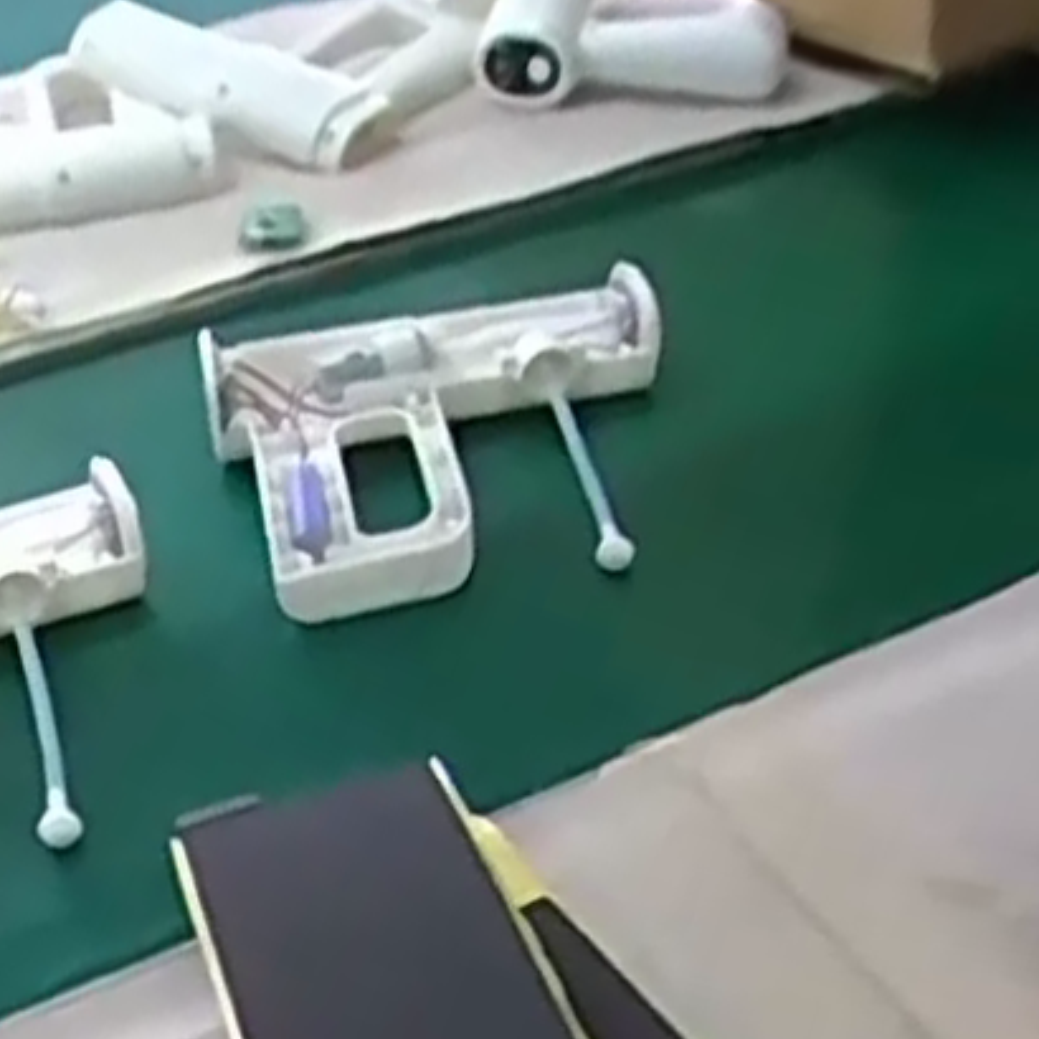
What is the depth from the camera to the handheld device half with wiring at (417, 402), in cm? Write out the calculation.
Opposite edges: (211, 446), (657, 373)
True span parallel to the image plane ≈ 20.0 cm
Span in pixels = √((657 − 211)² + (446 − 373)²) = 452 px
Focal length ≈ 1760 px
Depth = focal length × true span / span in pixels = 1760 × 20.0 / 452 = 77.9 cm
